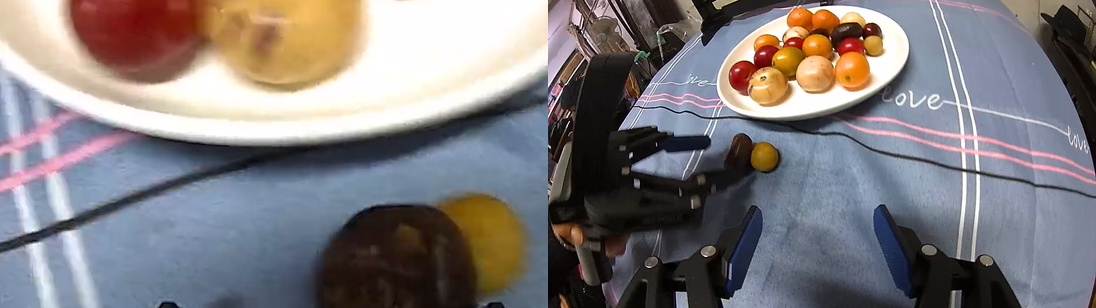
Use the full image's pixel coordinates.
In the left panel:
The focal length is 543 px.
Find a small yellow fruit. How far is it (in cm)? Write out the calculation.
Position in the image: (492, 242)
Opposite edges: (470, 194), (513, 284)
Apparent span = √((513 - 470)² + (284 - 194)²) = 100 px
Real span ≈ 2.6 cm
Depth = focal length · real span / apparent span = 543 · 2.6 / 100 = 14.1 cm
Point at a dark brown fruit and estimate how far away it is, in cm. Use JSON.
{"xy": [394, 289], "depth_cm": 11.5}
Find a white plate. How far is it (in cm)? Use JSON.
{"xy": [416, 74], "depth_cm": 16.2}
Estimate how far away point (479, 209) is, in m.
0.14
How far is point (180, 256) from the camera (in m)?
0.15
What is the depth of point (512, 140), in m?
0.16
